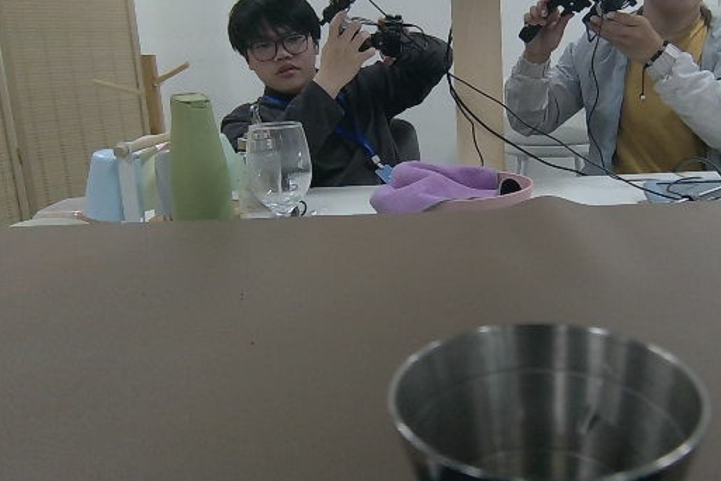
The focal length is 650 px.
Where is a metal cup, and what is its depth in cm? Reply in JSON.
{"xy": [537, 429], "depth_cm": 11.8}
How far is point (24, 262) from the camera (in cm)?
58.8
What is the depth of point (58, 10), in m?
1.86
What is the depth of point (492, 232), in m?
0.60
